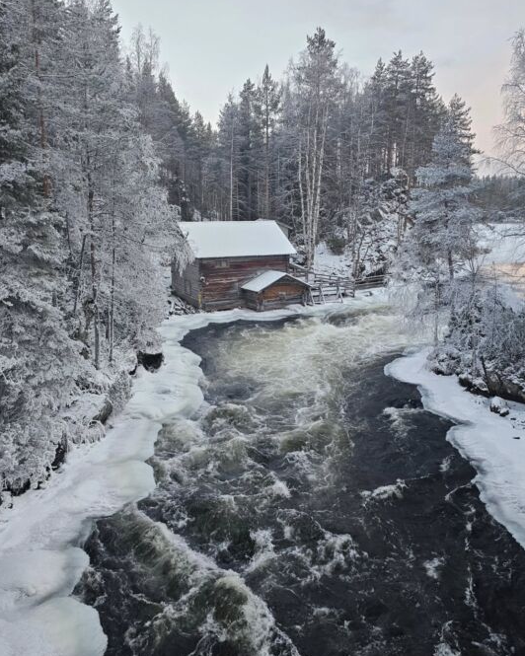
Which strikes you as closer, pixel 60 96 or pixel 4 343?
pixel 4 343

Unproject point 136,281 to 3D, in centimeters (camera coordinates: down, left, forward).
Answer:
(-189, 509, 1700)

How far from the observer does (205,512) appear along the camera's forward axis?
9.29 m

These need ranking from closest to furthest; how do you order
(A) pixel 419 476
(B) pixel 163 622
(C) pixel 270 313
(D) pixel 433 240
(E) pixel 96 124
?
(B) pixel 163 622 → (A) pixel 419 476 → (E) pixel 96 124 → (D) pixel 433 240 → (C) pixel 270 313

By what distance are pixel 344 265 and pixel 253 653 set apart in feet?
113

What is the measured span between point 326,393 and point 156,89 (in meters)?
38.1

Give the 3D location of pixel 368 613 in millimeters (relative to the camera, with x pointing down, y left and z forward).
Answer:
(4697, -1757, 6805)

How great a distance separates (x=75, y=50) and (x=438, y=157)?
14539mm

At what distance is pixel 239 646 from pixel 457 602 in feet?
12.3

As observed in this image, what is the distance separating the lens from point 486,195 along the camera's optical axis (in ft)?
70.9

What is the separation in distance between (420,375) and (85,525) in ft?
45.3

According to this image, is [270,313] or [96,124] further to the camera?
[270,313]

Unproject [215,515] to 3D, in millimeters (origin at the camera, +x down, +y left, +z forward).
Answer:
(4099, 1011, 9151)

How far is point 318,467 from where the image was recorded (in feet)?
36.3

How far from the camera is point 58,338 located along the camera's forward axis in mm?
9546

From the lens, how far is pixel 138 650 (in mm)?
6289

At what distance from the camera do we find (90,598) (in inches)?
284

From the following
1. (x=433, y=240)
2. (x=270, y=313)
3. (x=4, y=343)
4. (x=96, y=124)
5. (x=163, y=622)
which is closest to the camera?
(x=163, y=622)

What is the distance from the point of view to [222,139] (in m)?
43.8

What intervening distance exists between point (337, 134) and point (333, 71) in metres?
11.6

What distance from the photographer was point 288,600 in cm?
705

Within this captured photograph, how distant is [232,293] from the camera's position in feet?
101

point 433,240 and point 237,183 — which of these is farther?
point 237,183
